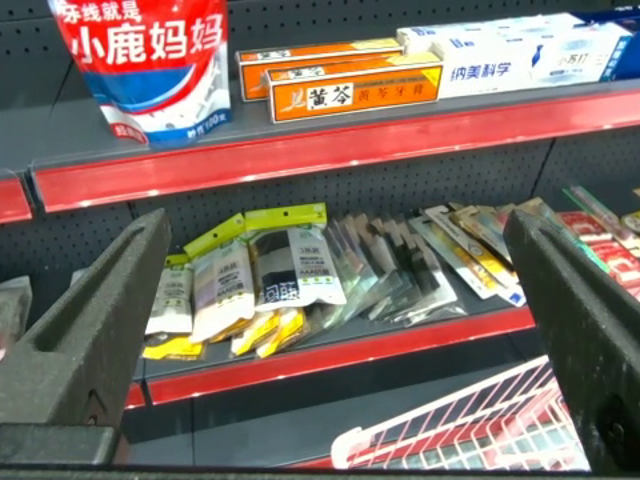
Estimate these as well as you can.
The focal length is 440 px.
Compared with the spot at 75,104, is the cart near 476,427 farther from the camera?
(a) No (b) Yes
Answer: (b)
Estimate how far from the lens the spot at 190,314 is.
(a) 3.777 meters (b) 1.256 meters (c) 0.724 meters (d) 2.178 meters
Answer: (c)
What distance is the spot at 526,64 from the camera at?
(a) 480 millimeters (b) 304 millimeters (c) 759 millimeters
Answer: (a)
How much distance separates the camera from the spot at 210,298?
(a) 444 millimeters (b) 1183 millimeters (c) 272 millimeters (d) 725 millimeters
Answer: (d)
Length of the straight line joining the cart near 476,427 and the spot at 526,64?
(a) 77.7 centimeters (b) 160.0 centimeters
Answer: (a)
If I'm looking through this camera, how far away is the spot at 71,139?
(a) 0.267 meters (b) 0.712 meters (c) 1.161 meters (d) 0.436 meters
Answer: (d)
